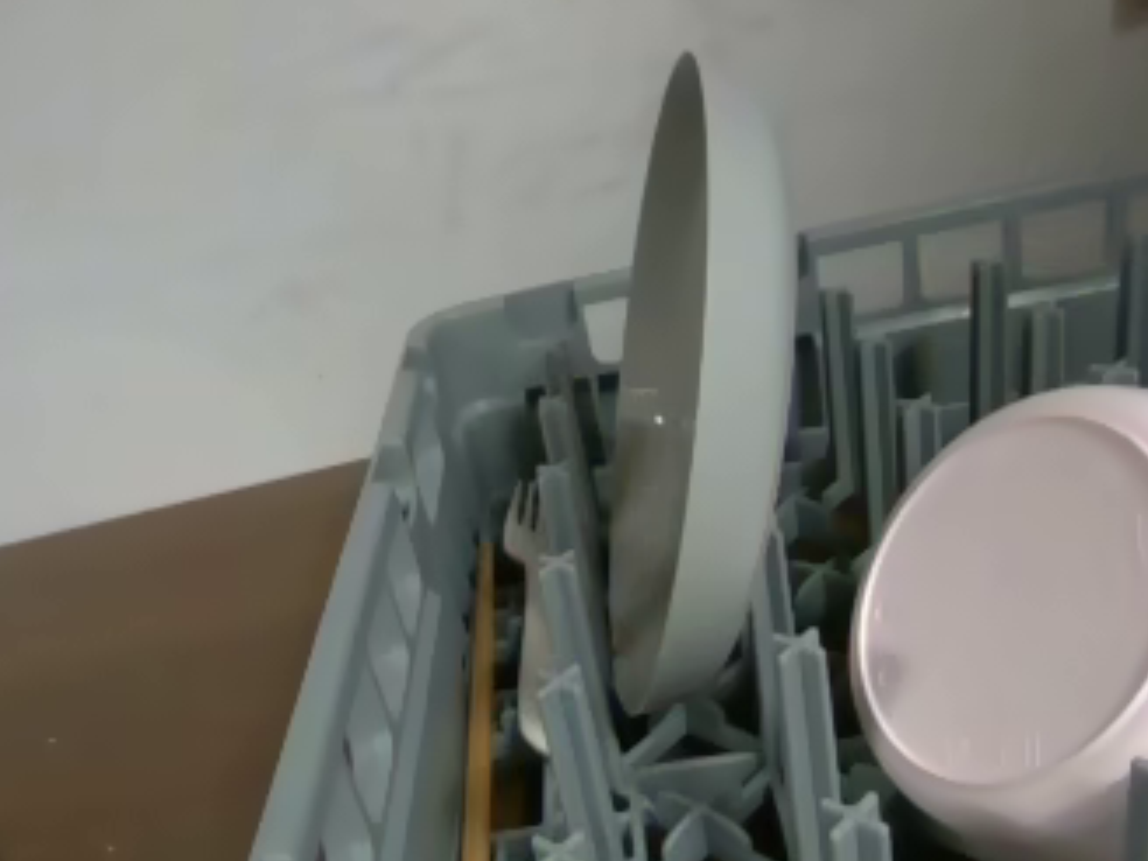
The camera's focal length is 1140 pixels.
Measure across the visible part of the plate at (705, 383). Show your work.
Real size ~ 14.6 cm
Edge pixels: (679, 698), (730, 88)
Size in pixels = sqrt((730 - 679)**2 + (698 - 88)**2) = 612 px
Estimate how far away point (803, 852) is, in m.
0.271
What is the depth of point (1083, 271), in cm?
46.7
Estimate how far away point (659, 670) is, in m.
0.273
